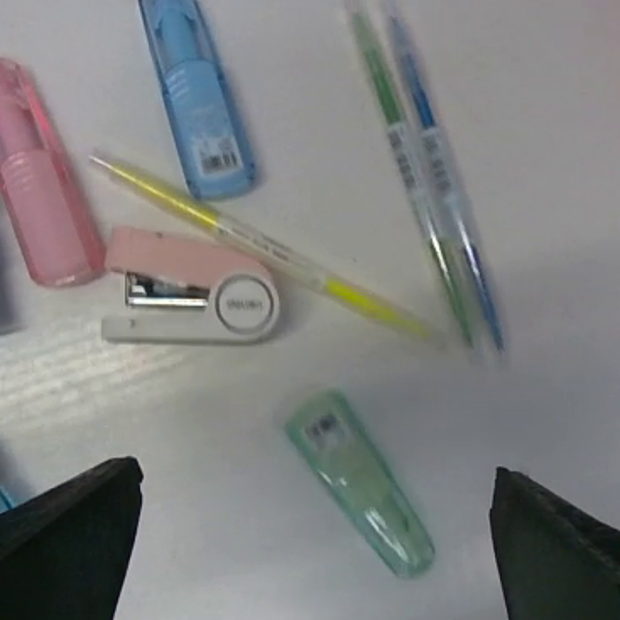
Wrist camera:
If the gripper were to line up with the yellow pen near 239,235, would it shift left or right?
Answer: left
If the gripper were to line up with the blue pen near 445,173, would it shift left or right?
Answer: right
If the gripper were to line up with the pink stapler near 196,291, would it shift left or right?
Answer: left
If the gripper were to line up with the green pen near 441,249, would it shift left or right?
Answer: right
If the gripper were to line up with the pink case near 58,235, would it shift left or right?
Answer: left
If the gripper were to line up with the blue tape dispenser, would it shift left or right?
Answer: left
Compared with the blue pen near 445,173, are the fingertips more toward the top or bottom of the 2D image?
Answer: bottom
